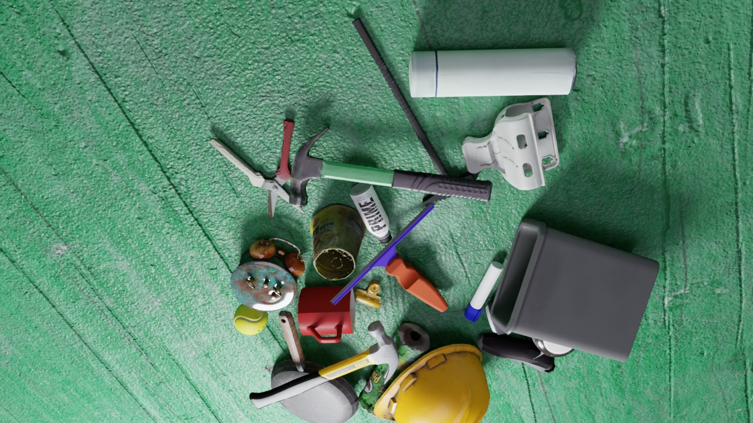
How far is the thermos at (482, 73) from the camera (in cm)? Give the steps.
Edge pixels: (408, 74), (576, 70)
Physical size across the view: about 24.1 cm
Size in the image = sqrt((576 - 408)^2 + (74 - 70)^2) = 168 px
Focal length: about 540 px
Depth = focal length * physical size / size in the image = 540 * 24.1 / 168 = 77.5 cm
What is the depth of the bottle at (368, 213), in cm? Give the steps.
Edge pixels: (357, 183), (387, 242)
Physical size across the view: about 11.5 cm
Size in the image = sqrt((387 - 357)^2 + (242 - 183)^2) = 66 px
Depth = focal length * physical size / size in the image = 540 * 11.5 / 66 = 94.1 cm
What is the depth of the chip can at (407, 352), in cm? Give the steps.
Edge pixels: (423, 328), (360, 402)
Physical size across the view: about 20.0 cm
Size in the image = sqrt((423 - 360)^2 + (402 - 328)^2) = 97 px
Depth = focal length * physical size / size in the image = 540 * 20.0 / 97 = 111.3 cm
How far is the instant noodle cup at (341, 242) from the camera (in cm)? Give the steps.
Edge pixels: (336, 204), (336, 280)
Physical size across the view: about 13.0 cm
Size in the image = 280 - 204 = 76 px
Depth = focal length * physical size / size in the image = 540 * 13.0 / 76 = 92.4 cm
